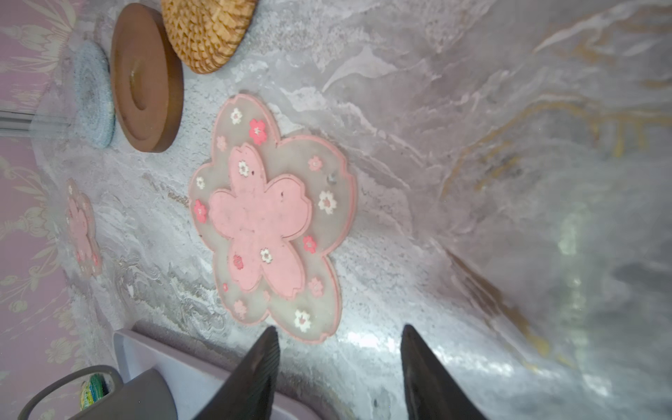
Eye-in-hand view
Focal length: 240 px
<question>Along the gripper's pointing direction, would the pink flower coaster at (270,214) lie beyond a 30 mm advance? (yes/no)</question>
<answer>Yes</answer>
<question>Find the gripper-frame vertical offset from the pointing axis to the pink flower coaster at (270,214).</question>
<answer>Up 14 mm</answer>
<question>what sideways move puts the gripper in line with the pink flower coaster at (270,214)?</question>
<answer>Left 42 mm</answer>
